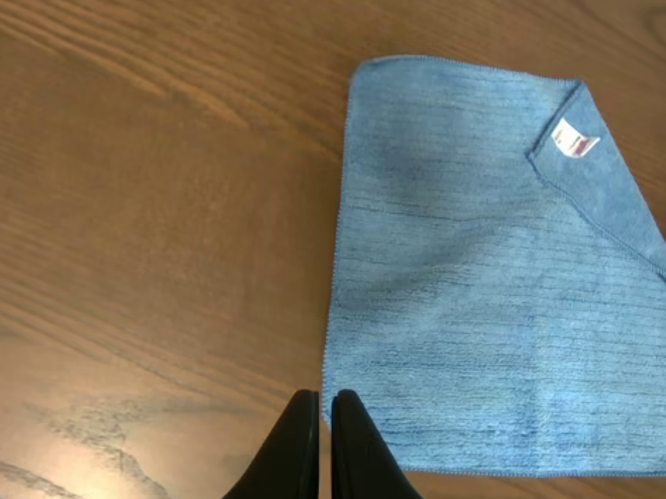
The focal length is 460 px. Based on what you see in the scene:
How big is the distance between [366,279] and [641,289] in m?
0.22

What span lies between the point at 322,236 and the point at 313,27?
167mm

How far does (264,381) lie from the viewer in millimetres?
296

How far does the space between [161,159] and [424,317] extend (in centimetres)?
21.3

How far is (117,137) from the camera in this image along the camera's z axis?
12.17 inches

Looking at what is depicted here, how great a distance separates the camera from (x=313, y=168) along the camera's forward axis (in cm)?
33.2

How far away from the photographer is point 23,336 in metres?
0.27

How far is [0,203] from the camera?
0.939ft

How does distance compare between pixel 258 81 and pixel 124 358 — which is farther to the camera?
pixel 258 81

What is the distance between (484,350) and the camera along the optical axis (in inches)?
12.94

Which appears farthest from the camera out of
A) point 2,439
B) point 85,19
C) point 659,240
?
point 659,240

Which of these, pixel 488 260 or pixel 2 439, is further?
pixel 488 260

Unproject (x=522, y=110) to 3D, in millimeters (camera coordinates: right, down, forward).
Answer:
(155, -114, 377)

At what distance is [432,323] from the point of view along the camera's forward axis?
0.33 metres

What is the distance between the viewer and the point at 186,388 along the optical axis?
286 millimetres

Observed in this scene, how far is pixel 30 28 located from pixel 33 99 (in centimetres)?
5.4

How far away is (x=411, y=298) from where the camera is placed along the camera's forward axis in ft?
1.07

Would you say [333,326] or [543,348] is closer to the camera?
[333,326]

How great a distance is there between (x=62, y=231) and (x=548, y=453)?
1.187 ft

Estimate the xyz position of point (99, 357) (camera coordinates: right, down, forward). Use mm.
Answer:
(-145, 67, 280)

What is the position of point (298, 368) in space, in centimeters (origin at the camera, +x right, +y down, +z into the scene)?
(-2.3, 7.8, 30.1)

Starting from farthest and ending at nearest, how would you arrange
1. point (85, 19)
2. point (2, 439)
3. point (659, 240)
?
1. point (659, 240)
2. point (85, 19)
3. point (2, 439)

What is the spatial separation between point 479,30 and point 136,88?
0.28 metres
